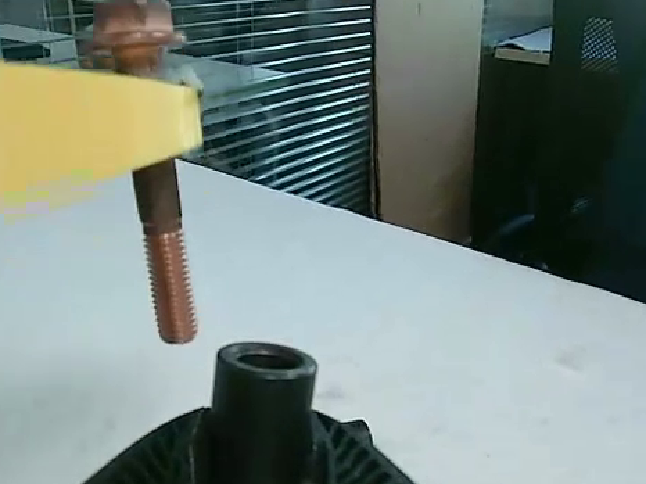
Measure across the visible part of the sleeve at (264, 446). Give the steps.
Actual size ≈ 2.4 cm
Edges: (193, 448), (313, 445)
Apparent size = √((313 - 193)² + (448 - 445)²) = 120 px
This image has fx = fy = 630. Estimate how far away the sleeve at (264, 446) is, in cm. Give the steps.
Distance from the camera = focal length · actual size / apparent size = 630 · 2.4 / 120 = 12.6 cm
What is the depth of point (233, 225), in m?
0.513
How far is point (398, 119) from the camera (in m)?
1.154
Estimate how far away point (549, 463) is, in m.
0.293
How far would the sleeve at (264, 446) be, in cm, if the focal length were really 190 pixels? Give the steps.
Distance from the camera = focal length · actual size / apparent size = 190 · 2.4 / 120 = 3.8 cm
